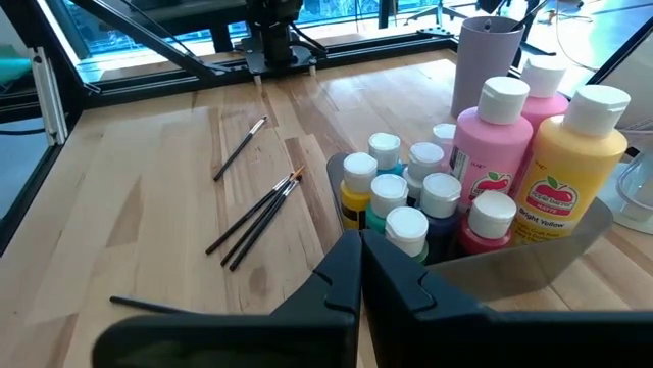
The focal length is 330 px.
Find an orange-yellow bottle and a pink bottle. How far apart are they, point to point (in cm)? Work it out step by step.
Orange-yellow bottle: pixel (576, 168), depth ≈ 20.9 cm
Pink bottle: pixel (496, 153), depth ≈ 22.3 cm
Difference across the image ≈ 4.6 cm
Depth difference = 22.3 − 20.9 = 1.4 cm
Total distance = √(difference across the image² + depth difference²) = √(4.6² + 1.4²) = 4.8 cm
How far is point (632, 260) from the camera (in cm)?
30.5
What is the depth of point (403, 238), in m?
0.210
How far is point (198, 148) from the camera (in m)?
0.471
